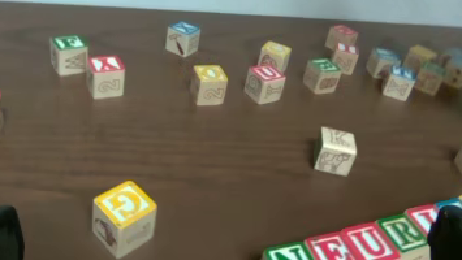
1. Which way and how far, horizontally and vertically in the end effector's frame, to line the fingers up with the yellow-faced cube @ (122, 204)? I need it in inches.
Move the gripper 2.5 inches left and 4.6 inches down.
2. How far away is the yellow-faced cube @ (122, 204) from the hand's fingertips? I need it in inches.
Something like 7.5 inches.
